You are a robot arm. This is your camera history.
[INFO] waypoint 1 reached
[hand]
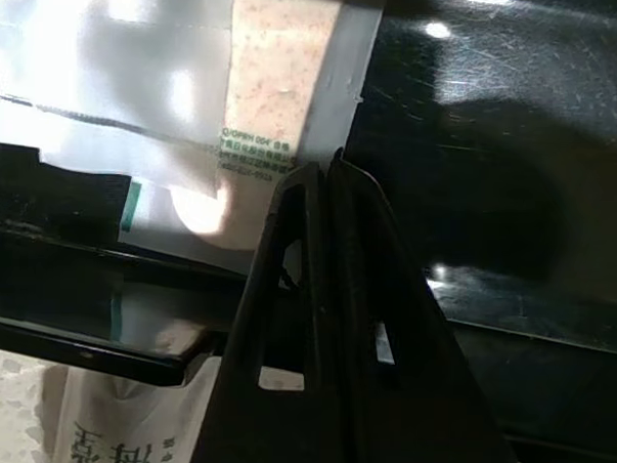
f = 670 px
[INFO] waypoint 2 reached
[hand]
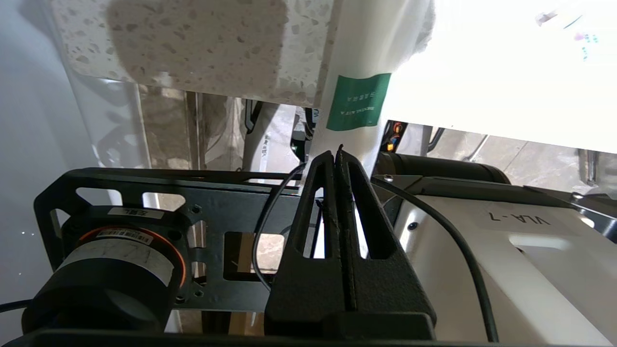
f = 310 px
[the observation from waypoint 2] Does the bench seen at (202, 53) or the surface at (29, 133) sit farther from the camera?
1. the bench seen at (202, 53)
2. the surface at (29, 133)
2
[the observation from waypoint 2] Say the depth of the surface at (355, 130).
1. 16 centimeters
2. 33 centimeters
1
